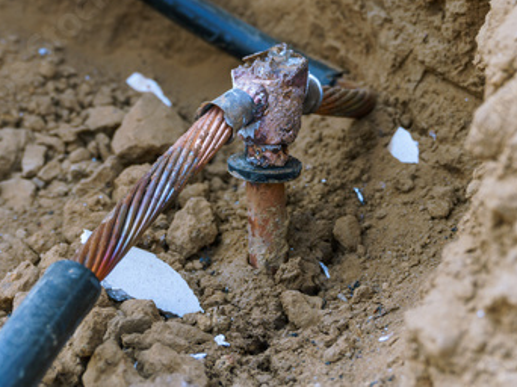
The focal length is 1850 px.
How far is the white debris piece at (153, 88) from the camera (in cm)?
94.0
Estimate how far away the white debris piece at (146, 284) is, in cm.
78.5
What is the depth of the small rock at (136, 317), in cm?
75.2
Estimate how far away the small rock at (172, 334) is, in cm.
74.8
